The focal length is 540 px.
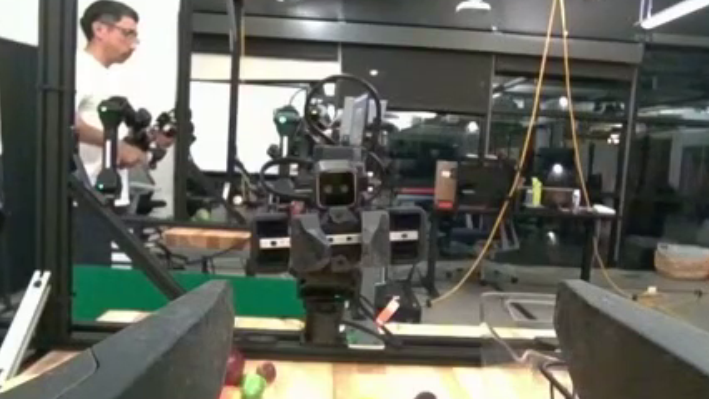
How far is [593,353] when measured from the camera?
9.5cm

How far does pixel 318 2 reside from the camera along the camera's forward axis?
15.154 ft

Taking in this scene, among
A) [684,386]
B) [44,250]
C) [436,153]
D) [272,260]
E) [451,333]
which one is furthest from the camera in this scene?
[436,153]

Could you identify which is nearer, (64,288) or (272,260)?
(272,260)

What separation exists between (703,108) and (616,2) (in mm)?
1283

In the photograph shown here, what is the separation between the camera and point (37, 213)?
71.0 centimetres

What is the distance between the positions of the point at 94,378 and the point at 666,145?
568.1 cm

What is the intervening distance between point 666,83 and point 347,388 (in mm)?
5265

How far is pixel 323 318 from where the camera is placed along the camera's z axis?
0.733m

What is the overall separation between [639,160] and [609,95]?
0.669 m

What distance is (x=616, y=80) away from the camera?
4.814 metres

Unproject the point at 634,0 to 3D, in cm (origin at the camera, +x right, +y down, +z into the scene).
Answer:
(244.7, -173.3, 471.4)

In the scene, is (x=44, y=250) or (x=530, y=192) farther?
(x=530, y=192)

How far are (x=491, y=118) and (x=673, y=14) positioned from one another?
1.715 metres

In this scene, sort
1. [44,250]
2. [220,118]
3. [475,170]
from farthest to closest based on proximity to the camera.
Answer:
[475,170], [220,118], [44,250]

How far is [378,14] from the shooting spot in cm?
463.4

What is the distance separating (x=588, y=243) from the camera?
4.558 m

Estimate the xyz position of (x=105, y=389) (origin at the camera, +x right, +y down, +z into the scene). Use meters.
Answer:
(-0.029, 0.023, 0.063)

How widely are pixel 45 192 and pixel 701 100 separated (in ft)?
18.332

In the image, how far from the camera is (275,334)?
0.774 m

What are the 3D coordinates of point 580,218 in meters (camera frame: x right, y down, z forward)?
(1.859, 0.158, 4.423)

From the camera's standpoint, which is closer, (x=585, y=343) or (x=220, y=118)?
(x=585, y=343)

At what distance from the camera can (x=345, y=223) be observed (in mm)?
583
